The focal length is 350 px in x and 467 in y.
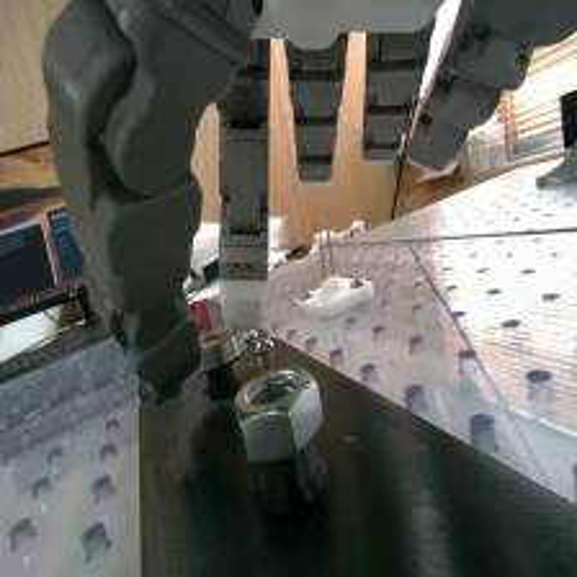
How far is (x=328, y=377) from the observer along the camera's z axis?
0.414 feet

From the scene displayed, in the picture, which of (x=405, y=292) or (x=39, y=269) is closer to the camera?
(x=405, y=292)

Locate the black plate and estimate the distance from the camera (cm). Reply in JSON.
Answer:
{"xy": [385, 516], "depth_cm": 6.8}

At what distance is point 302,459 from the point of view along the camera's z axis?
7.9 cm

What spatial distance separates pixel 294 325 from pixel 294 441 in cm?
14.1

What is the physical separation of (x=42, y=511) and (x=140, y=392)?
56 millimetres

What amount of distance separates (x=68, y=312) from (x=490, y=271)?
133.2 cm

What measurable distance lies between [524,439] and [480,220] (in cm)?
28.1

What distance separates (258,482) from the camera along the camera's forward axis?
0.262 ft

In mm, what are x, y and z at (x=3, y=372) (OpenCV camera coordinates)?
(-596, 132, 723)

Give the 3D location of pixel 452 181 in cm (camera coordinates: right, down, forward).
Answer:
(125.6, -62.6, 276.1)

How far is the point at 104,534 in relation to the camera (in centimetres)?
10.1

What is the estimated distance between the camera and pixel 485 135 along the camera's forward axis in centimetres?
241.1

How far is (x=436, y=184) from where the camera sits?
2935 mm

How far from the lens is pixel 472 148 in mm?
2500

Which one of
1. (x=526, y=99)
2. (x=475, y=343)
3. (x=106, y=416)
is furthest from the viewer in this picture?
(x=526, y=99)

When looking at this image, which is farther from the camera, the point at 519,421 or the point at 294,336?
the point at 294,336

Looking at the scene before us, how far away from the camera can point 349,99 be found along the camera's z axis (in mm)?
3049
